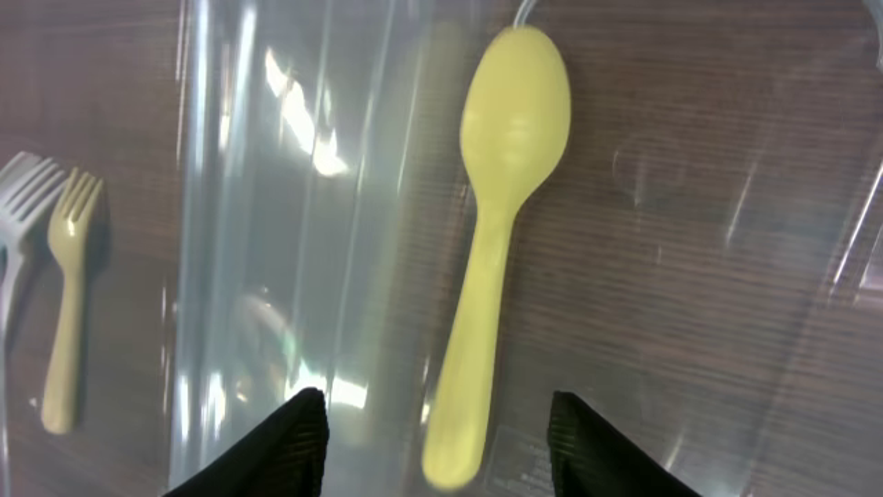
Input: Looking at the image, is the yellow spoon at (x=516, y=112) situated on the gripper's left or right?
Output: Right
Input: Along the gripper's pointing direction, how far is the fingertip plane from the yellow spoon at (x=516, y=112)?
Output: 0.074 m
